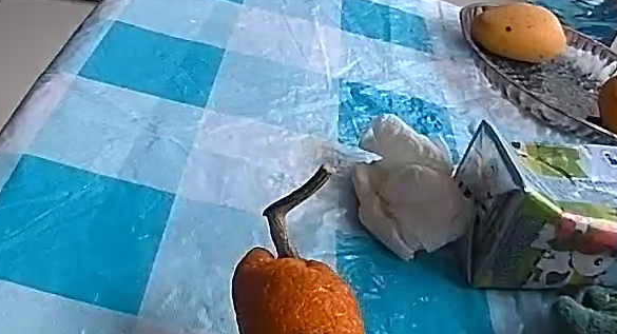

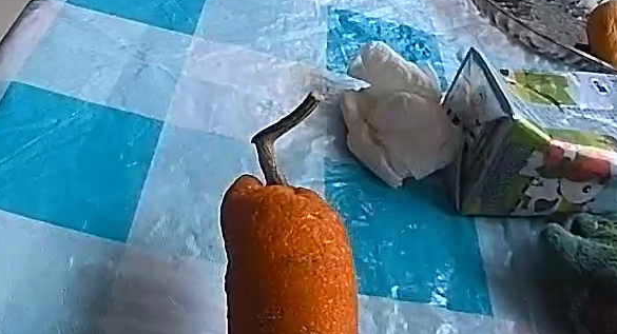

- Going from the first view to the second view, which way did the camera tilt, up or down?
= down
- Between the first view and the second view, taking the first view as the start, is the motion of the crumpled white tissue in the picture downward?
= no
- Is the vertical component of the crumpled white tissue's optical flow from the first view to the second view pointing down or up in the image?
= up
